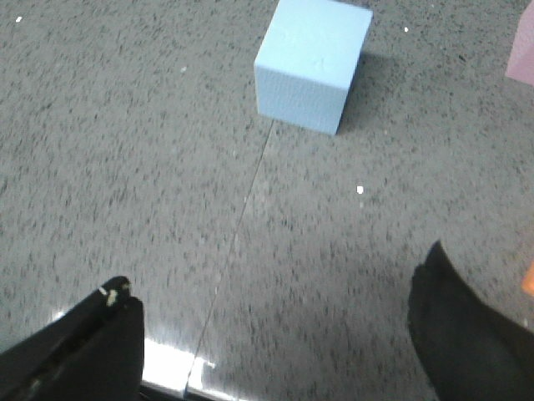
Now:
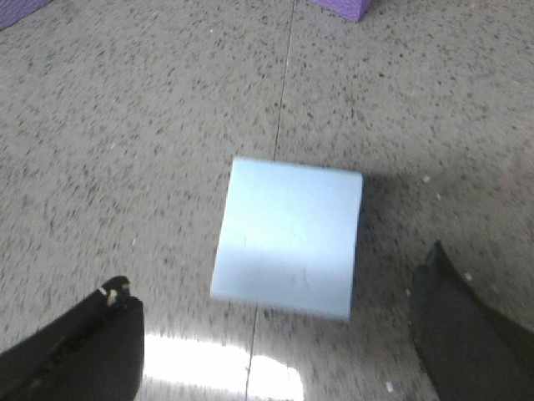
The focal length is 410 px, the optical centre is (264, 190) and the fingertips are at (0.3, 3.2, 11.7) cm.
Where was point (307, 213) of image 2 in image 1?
[330, 28]
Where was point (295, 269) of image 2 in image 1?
[316, 58]
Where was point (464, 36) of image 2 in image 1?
out of view
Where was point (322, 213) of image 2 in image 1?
[340, 29]
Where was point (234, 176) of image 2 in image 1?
out of view
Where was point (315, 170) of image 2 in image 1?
[340, 5]
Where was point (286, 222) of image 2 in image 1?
[315, 30]
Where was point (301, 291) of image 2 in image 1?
[319, 70]
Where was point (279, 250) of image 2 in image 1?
[307, 45]
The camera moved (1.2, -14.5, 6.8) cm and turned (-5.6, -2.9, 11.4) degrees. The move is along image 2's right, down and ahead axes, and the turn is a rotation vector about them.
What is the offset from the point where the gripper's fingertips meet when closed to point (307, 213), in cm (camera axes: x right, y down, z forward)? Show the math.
In image 1: (330, 28)
Lens distortion: small
Without the rotation = (330, 28) rotated by (5.6, 2.9, -11.4) degrees = (316, -34)
Disparity in y = -34 − 213 = -247 px
Pixels from centre = -34 − 190 = -224 px
Depth = (focal length × move down − pixels from centre × move ahead) / disparity = (410 × (-14.5) − (-224) × 6.8) / (-247) = (-5945 − (-1523.2)) / (-247) = -4421.8 / (-247) = 17.9 cm
Right of the camera = (x − centre x) × depth / focal length = (307 − 264) × 17.9 / 410 = 1.9 cm
Down from the camera = (y − centre y) × depth / focal length = (213 − 190) × 17.9 / 410 = 1.0 cm
From the fingertips = (right, down, depth) − fingertips = (1.9, 1.0, 17.9) − (0.3, 3.2, 11.7) = (1.6, -2.2, 6.2) cm
Is that point where the fingertips would close? no
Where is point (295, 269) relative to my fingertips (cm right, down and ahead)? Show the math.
In image 1: (316, 58)
Lens distortion: small
Without the rotation = (316, 58) rotated by (5.6, 2.9, -11.4) degrees = (307, 1)
Disparity in y = 1 − 269 = -268 px
Pixels from centre = 1 − 190 = -189 px
Depth = (focal length × move down − pixels from centre × move ahead) / disparity = (410 × (-14.5) − (-189) × 6.8) / (-268) = (-5945 − (-1285.2)) / (-268) = -4659.8 / (-268) = 17.4 cm
Right of the camera = (x − centre x) × depth / focal length = (295 − 264) × 17.4 / 410 = 1.3 cm
Down from the camera = (y − centre y) × depth / focal length = (269 − 190) × 17.4 / 410 = 3.4 cm
From the fingertips = (right, down, depth) − fingertips = (1.3, 3.4, 17.4) − (0.3, 3.2, 11.7) = (1.0, 0.2, 5.7) cm
Is that point where the fingertips would close? no
